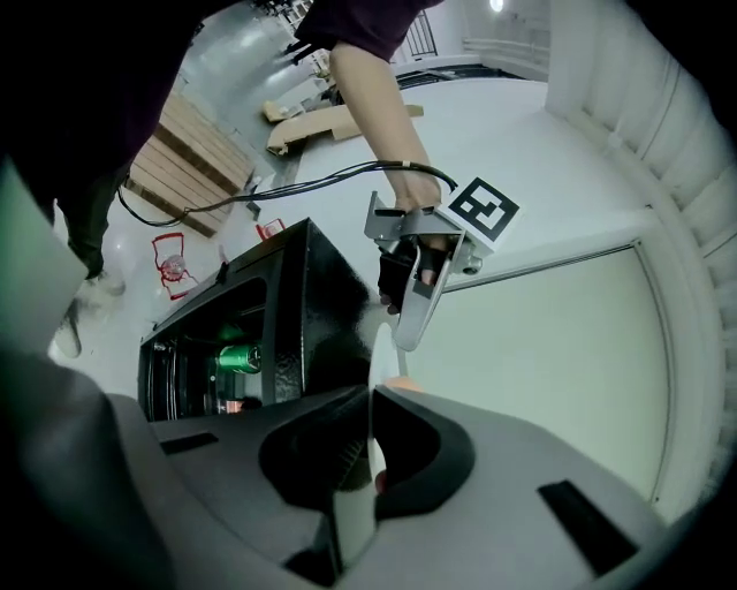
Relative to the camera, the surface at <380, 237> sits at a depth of 19.1 cm.
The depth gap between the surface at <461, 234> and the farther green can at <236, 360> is 15.2 cm.
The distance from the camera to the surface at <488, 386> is 55.4 cm.
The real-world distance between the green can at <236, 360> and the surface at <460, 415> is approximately 39.1 cm.
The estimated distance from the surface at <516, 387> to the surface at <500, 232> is 72.6 cm.
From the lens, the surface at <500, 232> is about 12.4 cm away.
